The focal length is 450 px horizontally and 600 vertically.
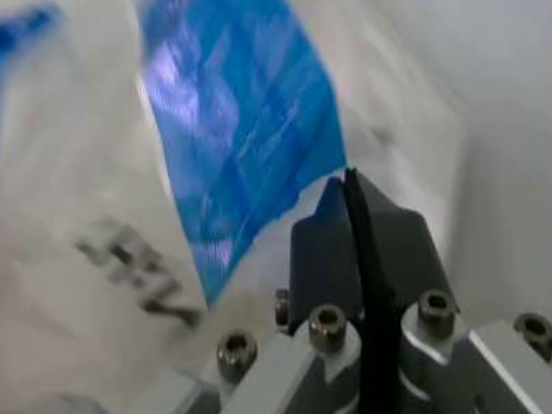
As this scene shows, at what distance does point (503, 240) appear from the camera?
28.1 cm

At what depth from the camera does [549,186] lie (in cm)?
26.1

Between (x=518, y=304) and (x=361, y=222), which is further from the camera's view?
(x=518, y=304)

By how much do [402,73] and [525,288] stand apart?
0.132 metres

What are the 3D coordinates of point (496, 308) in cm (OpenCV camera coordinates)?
(14.6, 5.1, 28.9)

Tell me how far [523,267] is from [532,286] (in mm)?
10

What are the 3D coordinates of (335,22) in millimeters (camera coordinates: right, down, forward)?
(39, -90, 289)

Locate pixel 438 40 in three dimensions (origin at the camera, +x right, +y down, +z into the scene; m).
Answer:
(0.108, -0.083, 0.291)

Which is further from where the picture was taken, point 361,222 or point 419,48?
point 419,48

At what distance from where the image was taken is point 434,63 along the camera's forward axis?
294 millimetres

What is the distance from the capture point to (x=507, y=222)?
27.9 centimetres

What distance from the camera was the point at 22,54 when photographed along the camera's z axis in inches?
10.08

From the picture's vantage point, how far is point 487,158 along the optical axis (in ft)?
0.923

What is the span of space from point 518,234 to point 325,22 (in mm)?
161

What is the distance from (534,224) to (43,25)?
1.012ft

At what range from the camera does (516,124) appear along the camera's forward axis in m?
0.268

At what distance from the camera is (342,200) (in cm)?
13.1

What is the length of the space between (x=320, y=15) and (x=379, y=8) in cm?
4.7

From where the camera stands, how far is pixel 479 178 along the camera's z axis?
0.938 feet
